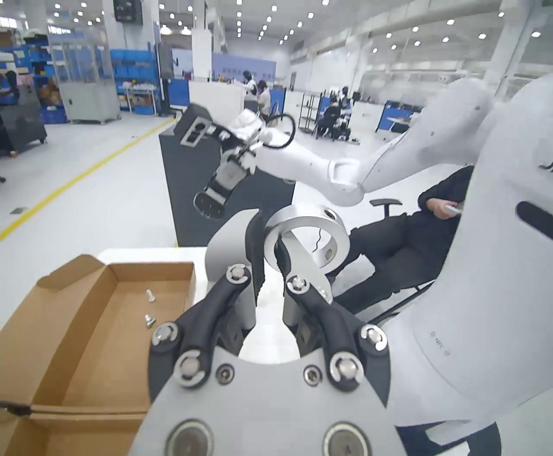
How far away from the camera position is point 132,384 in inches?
14.36

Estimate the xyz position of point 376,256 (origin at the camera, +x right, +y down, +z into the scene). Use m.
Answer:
(0.634, 0.152, 1.216)

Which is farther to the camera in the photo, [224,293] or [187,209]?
[187,209]

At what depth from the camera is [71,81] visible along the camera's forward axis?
12.775 feet

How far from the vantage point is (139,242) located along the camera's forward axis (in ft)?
5.673

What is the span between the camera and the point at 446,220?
96.1 cm

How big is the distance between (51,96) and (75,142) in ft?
6.464

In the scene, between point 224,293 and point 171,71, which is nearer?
point 224,293

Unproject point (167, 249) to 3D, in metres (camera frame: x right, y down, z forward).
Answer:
(-0.332, 0.061, 0.667)

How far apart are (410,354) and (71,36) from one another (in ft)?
21.844

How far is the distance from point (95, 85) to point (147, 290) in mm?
5853

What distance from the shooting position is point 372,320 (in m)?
1.272

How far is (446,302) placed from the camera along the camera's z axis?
0.309 metres

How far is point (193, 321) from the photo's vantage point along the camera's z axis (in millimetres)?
71

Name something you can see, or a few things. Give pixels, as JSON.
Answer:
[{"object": "silver ring collar", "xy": [334, 247]}]

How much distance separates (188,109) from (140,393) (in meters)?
0.501

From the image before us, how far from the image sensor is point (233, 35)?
18.961ft

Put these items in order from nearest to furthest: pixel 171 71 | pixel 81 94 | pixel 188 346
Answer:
1. pixel 188 346
2. pixel 81 94
3. pixel 171 71
